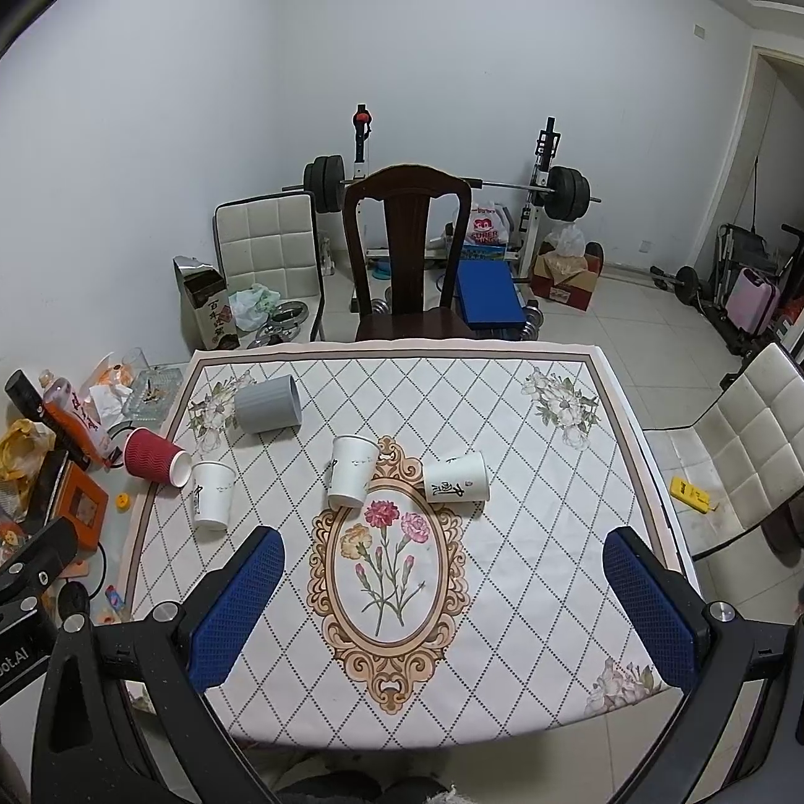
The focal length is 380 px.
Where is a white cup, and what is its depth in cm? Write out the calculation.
Position in the image: (456, 477)
Endpoints: (423, 479), (488, 477)
Apparent span = √((488 − 423)² + (479 − 477)²) = 65 px
Physical span ≈ 8.6 cm
Distance from the camera = focal length × physical span / apparent span = 380 × 8.6 / 65 = 50.3 cm
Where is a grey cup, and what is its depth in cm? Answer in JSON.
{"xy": [269, 404], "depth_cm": 51.2}
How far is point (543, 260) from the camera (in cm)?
184.7
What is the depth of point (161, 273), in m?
0.773
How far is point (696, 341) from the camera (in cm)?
201.3
